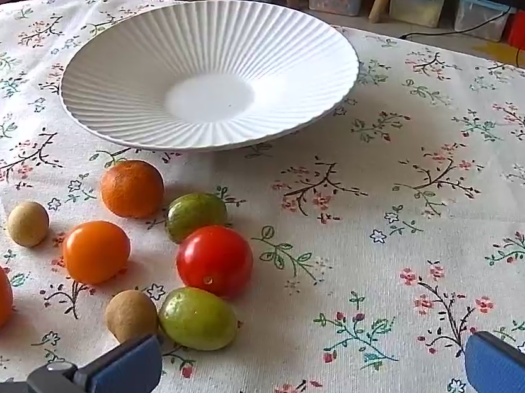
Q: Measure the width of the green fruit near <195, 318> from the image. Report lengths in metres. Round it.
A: 0.04
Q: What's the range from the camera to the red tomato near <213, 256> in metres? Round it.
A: 0.22
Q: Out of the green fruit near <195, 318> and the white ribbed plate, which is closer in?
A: green fruit
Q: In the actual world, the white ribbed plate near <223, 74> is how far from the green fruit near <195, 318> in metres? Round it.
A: 0.23
